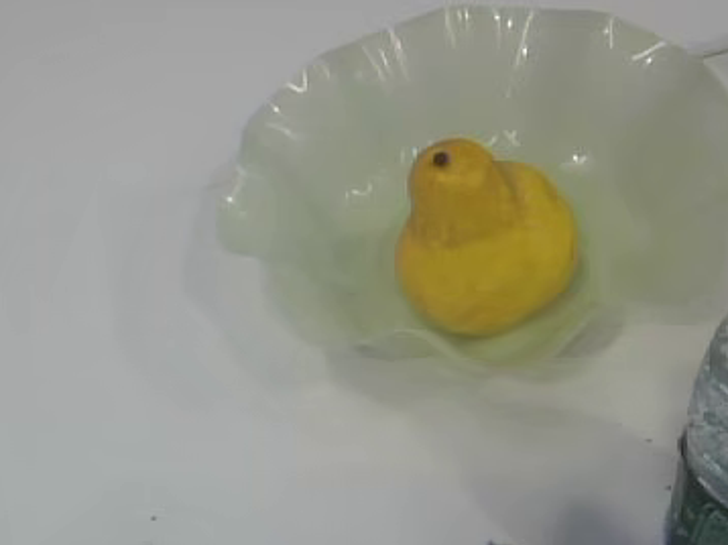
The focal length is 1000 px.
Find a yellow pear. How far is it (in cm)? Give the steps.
Position in the image: (489, 238)
Edges: (472, 335), (503, 161)
Apparent size = √((503 − 472)² + (335 − 161)²) = 177 px
Real size ≈ 7.0 cm
Depth = focal length × real size ÷ apparent size = 1000 × 7.0 ÷ 177 = 39.5 cm
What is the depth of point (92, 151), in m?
0.557
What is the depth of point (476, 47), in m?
0.484
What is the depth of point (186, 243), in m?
0.499
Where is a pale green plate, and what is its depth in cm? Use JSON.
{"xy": [578, 94], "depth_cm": 47.1}
